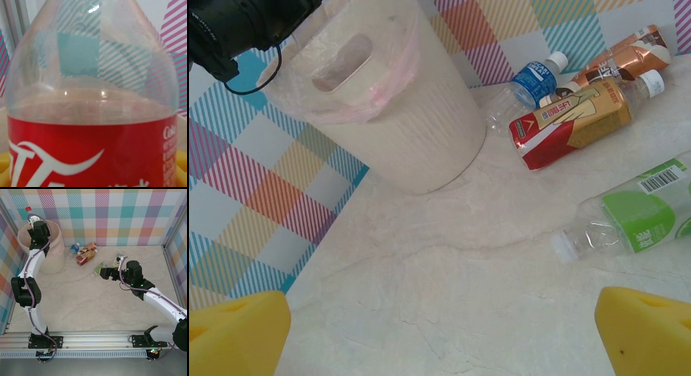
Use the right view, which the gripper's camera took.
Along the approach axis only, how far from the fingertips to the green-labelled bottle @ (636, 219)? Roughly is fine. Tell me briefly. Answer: 164 mm along the approach axis.
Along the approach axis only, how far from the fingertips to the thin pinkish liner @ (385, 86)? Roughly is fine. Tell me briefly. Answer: 339 mm along the approach axis.
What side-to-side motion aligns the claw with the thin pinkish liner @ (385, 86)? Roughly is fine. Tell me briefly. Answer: Probably 68 mm to the left.
